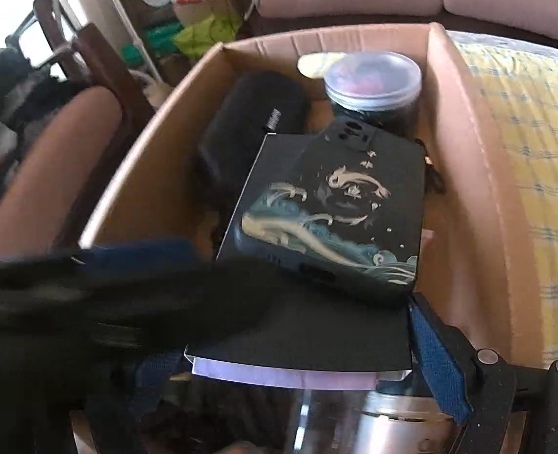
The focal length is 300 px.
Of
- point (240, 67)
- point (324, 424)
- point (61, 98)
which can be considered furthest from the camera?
point (61, 98)

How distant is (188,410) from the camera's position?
0.504 ft

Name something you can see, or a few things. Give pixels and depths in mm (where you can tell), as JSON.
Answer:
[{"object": "cardboard box", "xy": [465, 131], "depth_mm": 143}, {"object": "phone", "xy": [333, 209], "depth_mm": 127}, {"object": "flat black box", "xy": [304, 336], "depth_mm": 99}, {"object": "clear lidded jar", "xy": [373, 82]}, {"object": "glass jar", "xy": [329, 439]}, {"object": "black zip case", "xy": [251, 121], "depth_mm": 233}]

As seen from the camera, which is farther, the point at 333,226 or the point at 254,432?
the point at 254,432

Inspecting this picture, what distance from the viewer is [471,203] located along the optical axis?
13.7cm

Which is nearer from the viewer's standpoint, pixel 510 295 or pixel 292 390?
pixel 510 295

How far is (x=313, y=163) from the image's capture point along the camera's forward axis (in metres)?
0.150

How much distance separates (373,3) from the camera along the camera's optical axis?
0.674 m

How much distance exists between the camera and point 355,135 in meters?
0.175

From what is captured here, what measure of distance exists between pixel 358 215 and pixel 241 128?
141 millimetres

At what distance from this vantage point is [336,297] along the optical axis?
0.109 m

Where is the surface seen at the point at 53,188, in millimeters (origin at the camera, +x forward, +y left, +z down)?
(497, 474, -72)

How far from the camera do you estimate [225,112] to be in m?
0.229

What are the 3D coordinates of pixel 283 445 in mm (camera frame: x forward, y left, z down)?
(134, 0, 121)

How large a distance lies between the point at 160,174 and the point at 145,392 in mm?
174

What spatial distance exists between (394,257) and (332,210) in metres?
0.034

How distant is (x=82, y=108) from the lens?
1.823ft

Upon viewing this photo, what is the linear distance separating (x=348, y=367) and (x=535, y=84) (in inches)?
15.49
